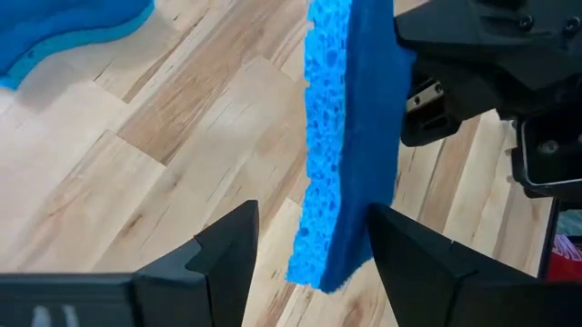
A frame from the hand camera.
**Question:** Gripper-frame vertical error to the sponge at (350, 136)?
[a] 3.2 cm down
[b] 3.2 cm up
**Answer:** b

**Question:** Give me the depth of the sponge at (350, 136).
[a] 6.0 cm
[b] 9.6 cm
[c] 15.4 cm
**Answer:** b

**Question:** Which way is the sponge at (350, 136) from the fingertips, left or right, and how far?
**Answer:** 0.9 cm to the right.

